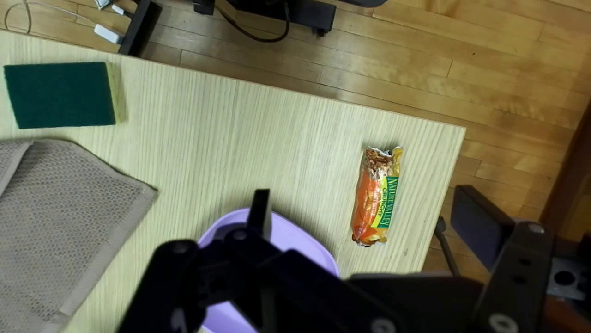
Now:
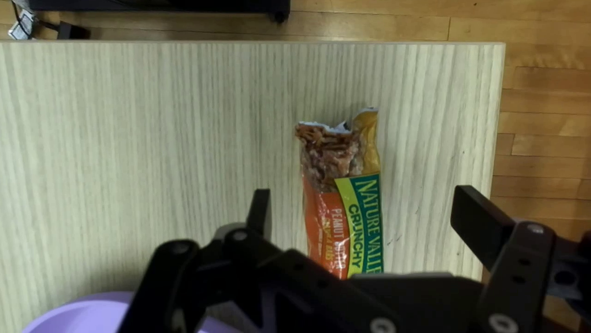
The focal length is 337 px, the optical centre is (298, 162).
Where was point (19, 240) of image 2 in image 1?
[214, 174]
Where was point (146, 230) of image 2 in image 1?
[279, 181]
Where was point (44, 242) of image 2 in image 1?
[227, 177]
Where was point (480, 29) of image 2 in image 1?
[473, 74]
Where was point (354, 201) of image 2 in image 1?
[385, 186]
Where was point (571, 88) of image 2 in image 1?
[531, 133]
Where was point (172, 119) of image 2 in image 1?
[306, 131]
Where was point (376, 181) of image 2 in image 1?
[396, 179]
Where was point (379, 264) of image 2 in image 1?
[389, 217]
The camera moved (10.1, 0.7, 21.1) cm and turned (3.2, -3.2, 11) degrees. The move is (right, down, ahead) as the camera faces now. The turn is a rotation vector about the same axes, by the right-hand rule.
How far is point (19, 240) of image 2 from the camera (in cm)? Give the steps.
Match in image 1: (214, 174)
Lens distortion: small
Without the rotation = (214, 174) rotated by (-3.2, 3.2, -11) degrees = (239, 206)
Shift in x = 239 - 19 = 220 px
Pixels from centre = 239 - 298 = -59 px
Depth = (focal length * move right - pixels from centre * move ahead) / shift = (337 * 10.1 - (-59) * 21.1) / 220 = (3403.7 - (-1244.9)) / 220 = 4648.6 / 220 = 21.1 cm
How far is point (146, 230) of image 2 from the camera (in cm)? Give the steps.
Match in image 1: (279, 181)
Lens distortion: small
Without the rotation = (279, 181) rotated by (-3.2, 3.2, -11) degrees = (303, 201)
Shift in x = 303 - 146 = 157 px
Pixels from centre = 303 - 298 = 5 px
Depth = (focal length * move right - pixels from centre * move ahead) / shift = (337 * 10.1 - 5 * 21.1) / 157 = (3403.7 - 105.5) / 157 = 3298.2 / 157 = 21.0 cm
